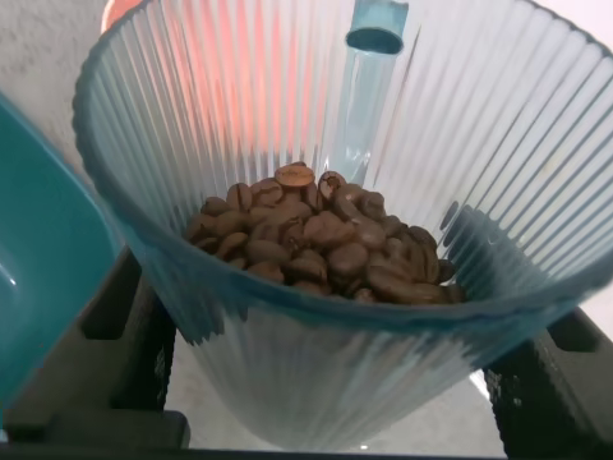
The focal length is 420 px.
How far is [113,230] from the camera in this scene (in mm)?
209

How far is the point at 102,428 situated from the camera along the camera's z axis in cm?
5.9

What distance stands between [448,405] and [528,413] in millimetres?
434

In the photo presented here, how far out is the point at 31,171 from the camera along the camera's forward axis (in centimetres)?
20.8

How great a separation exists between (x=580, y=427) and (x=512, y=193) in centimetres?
6.2

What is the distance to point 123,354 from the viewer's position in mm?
73

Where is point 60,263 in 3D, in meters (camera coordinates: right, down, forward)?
(-0.137, 0.019, 0.222)

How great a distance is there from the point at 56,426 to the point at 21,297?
0.214m

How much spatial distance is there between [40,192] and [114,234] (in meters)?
0.048

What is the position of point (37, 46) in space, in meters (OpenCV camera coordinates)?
(-0.202, -0.137, 0.299)

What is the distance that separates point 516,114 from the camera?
0.112 meters

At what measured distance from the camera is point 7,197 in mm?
220

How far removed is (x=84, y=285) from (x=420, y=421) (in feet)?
1.191

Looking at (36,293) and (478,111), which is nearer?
(478,111)

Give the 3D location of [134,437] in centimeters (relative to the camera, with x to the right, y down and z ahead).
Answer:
(-2.5, 3.0, 5.9)

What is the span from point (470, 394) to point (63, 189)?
490 millimetres

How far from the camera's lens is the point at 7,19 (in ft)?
0.955

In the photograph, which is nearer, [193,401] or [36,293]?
[36,293]

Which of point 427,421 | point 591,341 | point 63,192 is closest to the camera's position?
point 591,341

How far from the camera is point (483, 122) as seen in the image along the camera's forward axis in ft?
0.394

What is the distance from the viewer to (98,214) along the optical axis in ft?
0.677

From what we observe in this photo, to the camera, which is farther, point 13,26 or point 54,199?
point 13,26

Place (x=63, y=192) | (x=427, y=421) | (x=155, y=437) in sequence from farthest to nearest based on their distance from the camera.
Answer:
(x=427, y=421) → (x=63, y=192) → (x=155, y=437)
